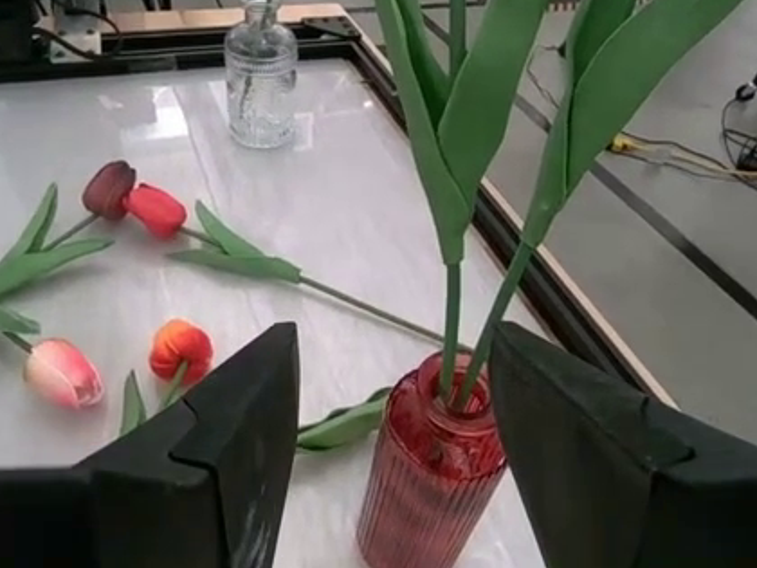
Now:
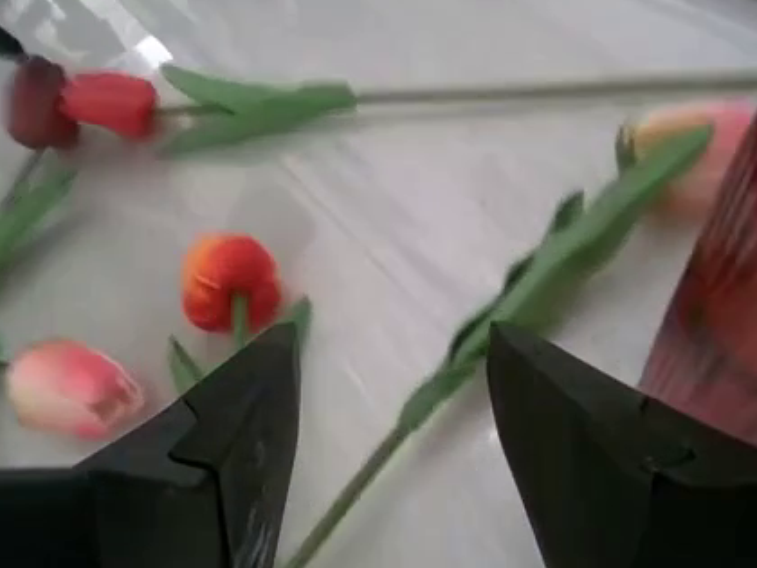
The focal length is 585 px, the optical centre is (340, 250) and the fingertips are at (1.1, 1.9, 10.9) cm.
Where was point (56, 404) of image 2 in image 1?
[55, 378]
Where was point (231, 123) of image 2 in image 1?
[223, 259]
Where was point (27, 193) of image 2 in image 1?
[76, 241]
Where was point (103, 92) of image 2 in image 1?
[154, 203]
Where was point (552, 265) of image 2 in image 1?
[354, 416]
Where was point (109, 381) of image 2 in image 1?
[89, 378]
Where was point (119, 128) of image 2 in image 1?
[152, 228]
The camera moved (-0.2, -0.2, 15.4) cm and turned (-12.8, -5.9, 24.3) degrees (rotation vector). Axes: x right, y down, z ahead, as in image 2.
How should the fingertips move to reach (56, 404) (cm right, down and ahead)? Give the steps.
Match in image 1: (55, 378)
Lens distortion: small
With the camera's turn undone = (55, 378) rotated by (12.8, 5.9, -24.3) degrees = (179, 332)
Disparity in x = 179 - 56 = 123 px
Pixels from centre = 179 - 340 = -161 px
Depth = (focal length * move right - pixels from centre * move ahead) / disparity = (585 * (-0.2) - (-161) * 15.4) / 123 = (-117 - (-2479.4)) / 123 = 2362.4 / 123 = 19.2 cm
Right of the camera = (x - centre x) * depth / focal length = (56 - 340) * 19.2 / 585 = -9.3 cm
Down from the camera = (y - centre y) * depth / focal length = (404 - 250) * 19.2 / 585 = 5.1 cm
Offset = (right, down, depth) - fingertips = (-9.3, 5.1, 19.2) - (1.1, 1.9, 10.9) = (-10.4, 3.2, 8.3) cm
Is that point where the fingertips would close? no
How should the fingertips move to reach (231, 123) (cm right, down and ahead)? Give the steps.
Match in image 1: (223, 259)
Lens distortion: small
With the camera's turn undone = (223, 259) rotated by (12.8, 5.9, -24.3) degrees = (269, 166)
Disparity in y = 166 - 123 = 43 px
Pixels from centre = 166 - 250 = -84 px
Depth = (focal length * move down - pixels from centre * move ahead) / disparity = (585 * (-0.2) - (-84) * 15.4) / 43 = (-117 - (-1293.6)) / 43 = 1176.6 / 43 = 27.4 cm
Right of the camera = (x - centre x) * depth / focal length = (231 - 340) * 27.4 / 585 = -5.1 cm
Down from the camera = (y - centre y) * depth / focal length = (123 - 250) * 27.4 / 585 = -5.9 cm
Offset = (right, down, depth) - fingertips = (-5.1, -5.9, 27.4) - (1.1, 1.9, 10.9) = (-6.2, -7.8, 16.5) cm
Is that point where the fingertips would close? no
